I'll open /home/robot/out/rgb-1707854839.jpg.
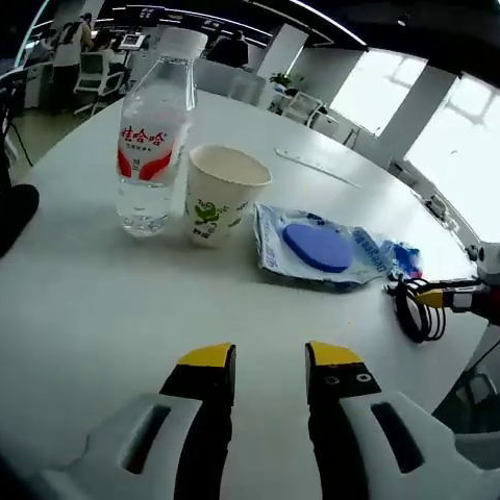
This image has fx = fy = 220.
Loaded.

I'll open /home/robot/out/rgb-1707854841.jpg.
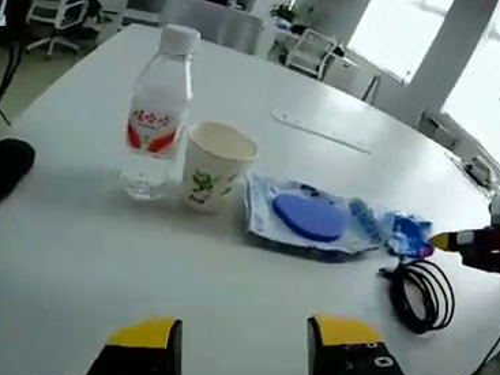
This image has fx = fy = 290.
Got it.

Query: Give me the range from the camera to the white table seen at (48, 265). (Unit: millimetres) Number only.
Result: 194
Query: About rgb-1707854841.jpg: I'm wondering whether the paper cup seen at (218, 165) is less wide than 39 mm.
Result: no
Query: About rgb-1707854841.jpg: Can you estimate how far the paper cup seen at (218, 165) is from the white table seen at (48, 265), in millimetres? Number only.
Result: 179
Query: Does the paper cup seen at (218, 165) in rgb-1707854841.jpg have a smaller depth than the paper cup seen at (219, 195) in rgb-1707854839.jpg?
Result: no
